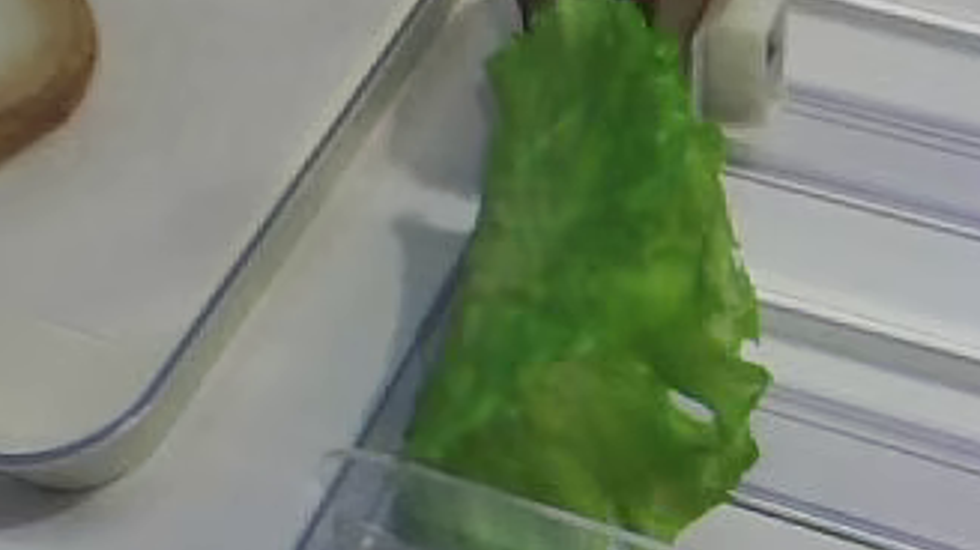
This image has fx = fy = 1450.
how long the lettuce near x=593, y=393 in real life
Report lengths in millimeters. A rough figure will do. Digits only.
102

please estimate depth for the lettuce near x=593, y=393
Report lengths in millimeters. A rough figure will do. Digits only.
306

